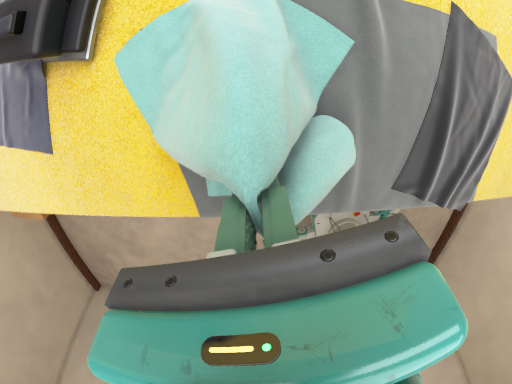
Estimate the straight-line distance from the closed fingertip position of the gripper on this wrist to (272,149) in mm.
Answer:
38

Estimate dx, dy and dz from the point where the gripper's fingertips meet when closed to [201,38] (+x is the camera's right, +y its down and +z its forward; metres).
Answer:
(-0.056, -0.148, 0.022)

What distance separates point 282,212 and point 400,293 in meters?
0.066

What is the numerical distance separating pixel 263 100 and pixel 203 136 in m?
0.044

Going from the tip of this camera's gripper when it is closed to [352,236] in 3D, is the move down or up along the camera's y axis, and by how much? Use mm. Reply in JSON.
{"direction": "down", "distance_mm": 20}

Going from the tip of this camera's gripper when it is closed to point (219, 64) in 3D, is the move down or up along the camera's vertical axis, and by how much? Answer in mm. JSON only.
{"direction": "up", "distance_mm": 84}

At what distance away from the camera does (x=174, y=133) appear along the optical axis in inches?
7.60

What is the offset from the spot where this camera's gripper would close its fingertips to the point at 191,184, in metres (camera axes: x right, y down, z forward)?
(-0.106, -0.005, 0.186)

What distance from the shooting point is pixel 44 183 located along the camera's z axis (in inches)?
12.92

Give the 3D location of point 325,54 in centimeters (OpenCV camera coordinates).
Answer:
(9.2, -18.3, 23.6)

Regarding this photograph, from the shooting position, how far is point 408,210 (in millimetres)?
1332

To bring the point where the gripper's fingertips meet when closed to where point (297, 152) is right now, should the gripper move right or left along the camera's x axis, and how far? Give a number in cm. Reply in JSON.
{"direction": "right", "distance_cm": 3.7}

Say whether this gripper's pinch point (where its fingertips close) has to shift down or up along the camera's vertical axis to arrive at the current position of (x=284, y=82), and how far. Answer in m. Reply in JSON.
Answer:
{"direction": "up", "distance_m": 0.075}

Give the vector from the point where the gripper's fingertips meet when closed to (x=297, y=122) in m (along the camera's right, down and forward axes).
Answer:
(0.032, -0.048, 0.009)

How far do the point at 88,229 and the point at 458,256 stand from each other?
3.264 m

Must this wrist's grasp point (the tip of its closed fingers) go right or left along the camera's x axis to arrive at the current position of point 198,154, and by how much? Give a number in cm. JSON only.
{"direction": "left", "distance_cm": 3.8}

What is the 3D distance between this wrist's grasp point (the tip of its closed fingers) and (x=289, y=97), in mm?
70

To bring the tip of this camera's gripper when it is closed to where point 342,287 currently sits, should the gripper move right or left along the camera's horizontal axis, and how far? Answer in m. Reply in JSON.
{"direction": "right", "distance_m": 0.021}

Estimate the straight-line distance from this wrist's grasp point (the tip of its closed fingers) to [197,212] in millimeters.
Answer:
246

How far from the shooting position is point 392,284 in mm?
42
